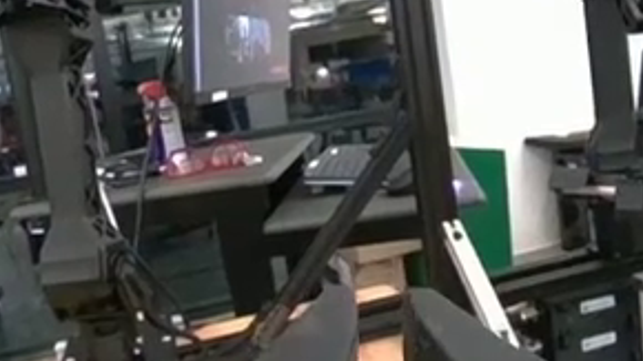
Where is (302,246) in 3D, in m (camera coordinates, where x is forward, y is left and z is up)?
(1.121, 0.030, -0.104)

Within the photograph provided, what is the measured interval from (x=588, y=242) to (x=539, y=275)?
10.9 cm

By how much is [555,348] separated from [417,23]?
0.394 m

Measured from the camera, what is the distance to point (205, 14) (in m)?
1.049

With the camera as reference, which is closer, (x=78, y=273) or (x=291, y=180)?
(x=78, y=273)

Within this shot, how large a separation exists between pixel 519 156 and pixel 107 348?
7.030 ft

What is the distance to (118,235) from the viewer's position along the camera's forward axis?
702 mm

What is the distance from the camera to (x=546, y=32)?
2652mm

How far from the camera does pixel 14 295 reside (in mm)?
3405

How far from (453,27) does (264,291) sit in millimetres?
1618

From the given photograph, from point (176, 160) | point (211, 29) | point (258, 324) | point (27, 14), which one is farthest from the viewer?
point (176, 160)

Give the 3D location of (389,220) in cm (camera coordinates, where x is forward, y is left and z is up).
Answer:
(112.1, -10.5, -6.3)

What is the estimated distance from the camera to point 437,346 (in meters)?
0.084

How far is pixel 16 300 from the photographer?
340.2 cm

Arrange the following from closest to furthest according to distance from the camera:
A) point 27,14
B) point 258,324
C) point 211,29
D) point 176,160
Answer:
1. point 27,14
2. point 258,324
3. point 211,29
4. point 176,160

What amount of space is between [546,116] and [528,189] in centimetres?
29.1

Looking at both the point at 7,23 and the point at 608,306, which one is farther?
the point at 608,306

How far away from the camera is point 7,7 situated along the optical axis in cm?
62.5

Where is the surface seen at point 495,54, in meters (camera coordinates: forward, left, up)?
(2.596, -0.624, 0.452)

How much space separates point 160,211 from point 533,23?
1921 millimetres

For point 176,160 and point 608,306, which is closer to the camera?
point 608,306

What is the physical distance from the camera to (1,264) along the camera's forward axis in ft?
11.187

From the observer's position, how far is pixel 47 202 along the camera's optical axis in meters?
0.682
